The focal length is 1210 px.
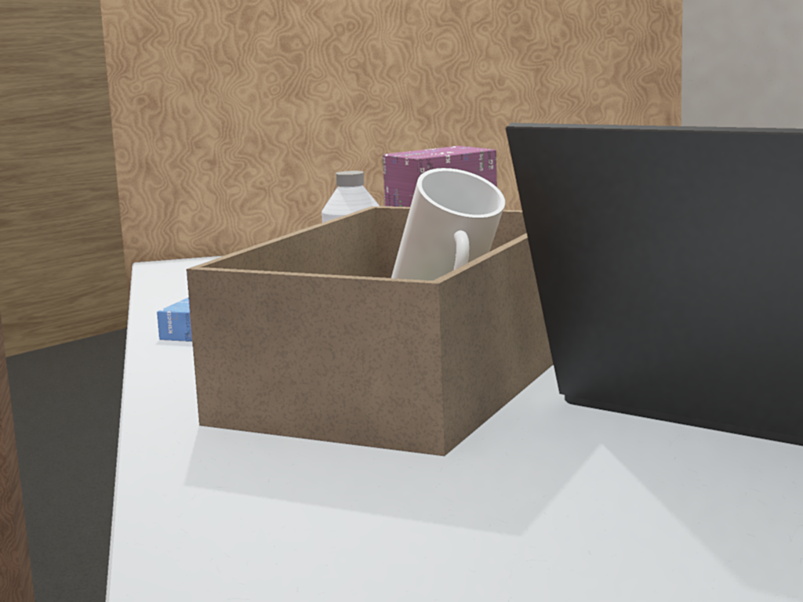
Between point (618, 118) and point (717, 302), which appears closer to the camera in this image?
point (717, 302)

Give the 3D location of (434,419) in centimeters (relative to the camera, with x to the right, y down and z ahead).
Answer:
(2.2, 8.0, 81.3)

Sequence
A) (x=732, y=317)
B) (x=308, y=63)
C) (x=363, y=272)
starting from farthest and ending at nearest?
(x=308, y=63)
(x=363, y=272)
(x=732, y=317)

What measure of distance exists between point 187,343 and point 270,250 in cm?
21.6

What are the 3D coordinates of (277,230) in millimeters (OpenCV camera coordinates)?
(-163, -93, 1595)

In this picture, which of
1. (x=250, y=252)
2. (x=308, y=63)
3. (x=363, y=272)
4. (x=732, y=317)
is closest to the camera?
(x=732, y=317)

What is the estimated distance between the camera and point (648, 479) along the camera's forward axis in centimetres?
76.2

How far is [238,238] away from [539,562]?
1.00m

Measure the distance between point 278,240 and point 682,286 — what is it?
338 millimetres

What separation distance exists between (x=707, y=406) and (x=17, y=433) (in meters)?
3.25

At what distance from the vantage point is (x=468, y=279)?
0.84m

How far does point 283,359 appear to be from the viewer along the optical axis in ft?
2.81

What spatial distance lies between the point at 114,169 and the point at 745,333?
4.38m

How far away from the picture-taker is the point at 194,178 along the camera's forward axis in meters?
1.56

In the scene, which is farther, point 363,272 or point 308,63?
point 308,63

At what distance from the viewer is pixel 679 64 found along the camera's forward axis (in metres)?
1.66

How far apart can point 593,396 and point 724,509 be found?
19.8 centimetres

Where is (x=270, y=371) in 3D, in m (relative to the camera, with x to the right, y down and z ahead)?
(-0.094, 0.051, 0.863)

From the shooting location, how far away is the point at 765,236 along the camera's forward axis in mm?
743

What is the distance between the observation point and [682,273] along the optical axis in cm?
79.3

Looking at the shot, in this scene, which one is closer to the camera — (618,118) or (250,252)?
(250,252)

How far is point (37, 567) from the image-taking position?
2.80 m

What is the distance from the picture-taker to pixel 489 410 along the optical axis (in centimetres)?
88.9
